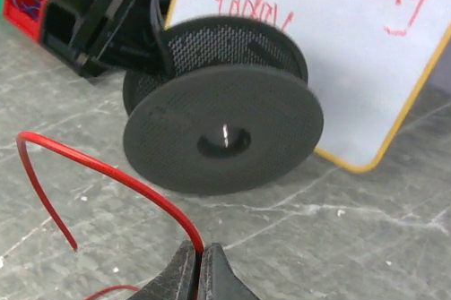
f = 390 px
width of the black perforated plastic spool at pixel (x=252, y=98) in scene (cm):
18.3
Distance (the whiteboard at pixel (x=371, y=35), the black perforated plastic spool at pixel (x=252, y=98)) (cm):
18.2
depth of the black perforated plastic spool at pixel (x=252, y=98) (cm):
33.0
